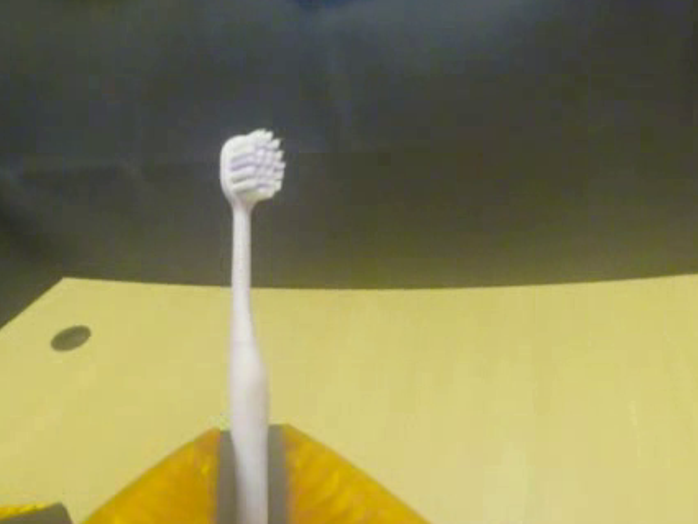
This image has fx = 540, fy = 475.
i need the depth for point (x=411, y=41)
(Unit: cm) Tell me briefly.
That's 45.7 cm.
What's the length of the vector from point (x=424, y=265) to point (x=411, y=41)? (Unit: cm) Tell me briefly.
I'd say 26.8 cm.
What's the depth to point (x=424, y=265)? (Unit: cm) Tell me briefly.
Estimated at 58.3 cm.
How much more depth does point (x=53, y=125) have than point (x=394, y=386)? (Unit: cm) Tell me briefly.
I'd say 19.2 cm.
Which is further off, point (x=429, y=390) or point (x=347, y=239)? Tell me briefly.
Point (x=347, y=239) is the more distant one.
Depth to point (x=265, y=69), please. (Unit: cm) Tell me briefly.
Roughly 51.9 cm.
